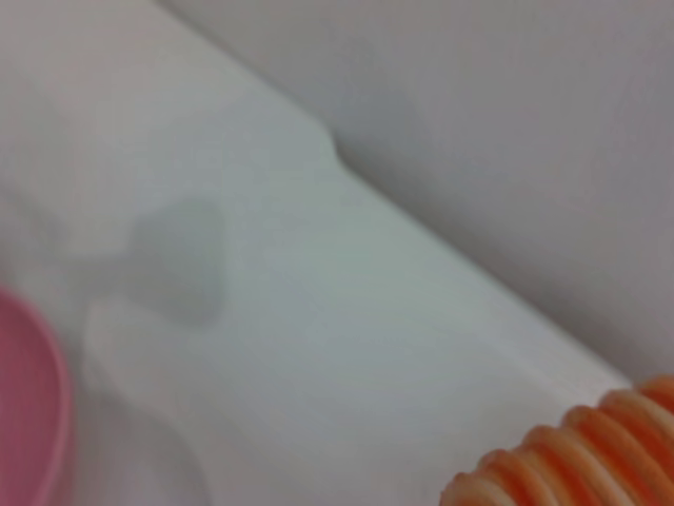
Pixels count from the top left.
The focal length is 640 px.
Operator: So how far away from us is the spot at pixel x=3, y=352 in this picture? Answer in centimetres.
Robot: 30.6
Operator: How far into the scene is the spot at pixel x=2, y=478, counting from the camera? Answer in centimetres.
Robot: 27.3
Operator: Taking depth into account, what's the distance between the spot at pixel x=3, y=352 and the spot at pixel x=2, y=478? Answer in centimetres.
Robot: 6.1
